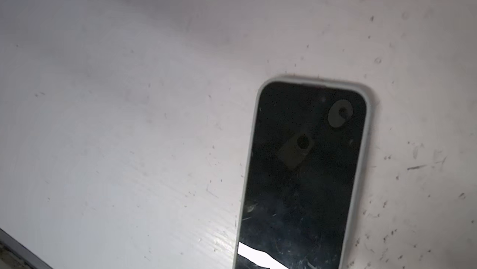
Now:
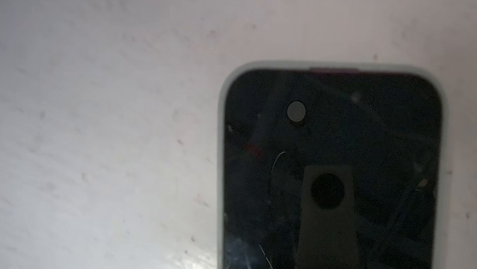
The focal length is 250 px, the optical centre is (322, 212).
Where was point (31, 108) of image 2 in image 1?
[145, 82]
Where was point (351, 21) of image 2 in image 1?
[295, 28]
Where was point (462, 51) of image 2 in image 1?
[354, 39]
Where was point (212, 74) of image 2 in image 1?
[226, 61]
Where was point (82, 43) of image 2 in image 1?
[169, 49]
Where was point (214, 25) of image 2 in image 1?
[228, 36]
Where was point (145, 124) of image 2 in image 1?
[194, 88]
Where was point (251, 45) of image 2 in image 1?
[245, 44]
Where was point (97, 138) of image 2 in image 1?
[173, 95]
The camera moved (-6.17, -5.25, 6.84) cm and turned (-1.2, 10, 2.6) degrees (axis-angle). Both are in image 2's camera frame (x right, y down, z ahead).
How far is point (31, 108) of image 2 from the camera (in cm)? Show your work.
Same point in image 1: (145, 82)
Lens distortion: small, but non-square pixels can throw off triangulation
Estimated depth: about 9.0 cm
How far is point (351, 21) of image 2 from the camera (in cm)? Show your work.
Same point in image 1: (295, 28)
Lens distortion: small, but non-square pixels can throw off triangulation
Estimated depth: about 8.8 cm
